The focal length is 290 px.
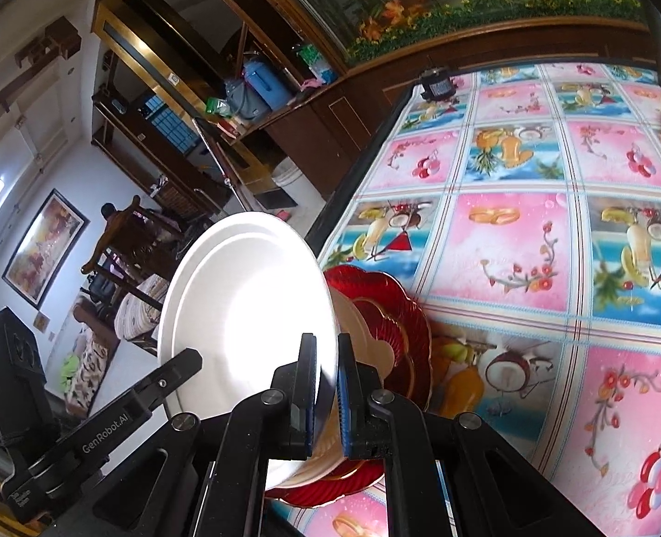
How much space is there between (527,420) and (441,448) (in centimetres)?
12.6

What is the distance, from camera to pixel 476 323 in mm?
195

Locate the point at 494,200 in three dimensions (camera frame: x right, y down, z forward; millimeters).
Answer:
(166, -70, 248)

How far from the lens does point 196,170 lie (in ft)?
10.780

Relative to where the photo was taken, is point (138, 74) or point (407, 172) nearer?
point (407, 172)

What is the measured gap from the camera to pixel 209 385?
18.0cm

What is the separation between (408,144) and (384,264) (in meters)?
0.229

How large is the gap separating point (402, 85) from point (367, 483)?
4.681 ft

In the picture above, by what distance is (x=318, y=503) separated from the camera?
5.01 inches

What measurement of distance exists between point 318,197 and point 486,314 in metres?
1.832

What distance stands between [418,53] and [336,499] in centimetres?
138.1

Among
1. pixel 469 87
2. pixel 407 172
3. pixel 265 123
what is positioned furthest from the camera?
pixel 265 123

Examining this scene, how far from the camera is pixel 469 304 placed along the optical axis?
8.18 inches

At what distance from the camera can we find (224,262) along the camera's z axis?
7.03 inches

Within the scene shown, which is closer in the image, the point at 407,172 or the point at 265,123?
the point at 407,172

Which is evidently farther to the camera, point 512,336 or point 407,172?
point 407,172

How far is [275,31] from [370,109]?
0.683m

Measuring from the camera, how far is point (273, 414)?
0.232 feet

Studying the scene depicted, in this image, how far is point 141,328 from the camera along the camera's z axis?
1.295 m

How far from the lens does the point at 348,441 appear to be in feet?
0.215

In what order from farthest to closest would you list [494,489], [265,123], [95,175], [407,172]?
[95,175]
[265,123]
[407,172]
[494,489]

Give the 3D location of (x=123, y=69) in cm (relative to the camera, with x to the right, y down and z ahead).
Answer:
(-233.7, -230.9, 198.5)

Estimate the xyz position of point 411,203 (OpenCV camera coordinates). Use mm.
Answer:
(95, -75, 318)
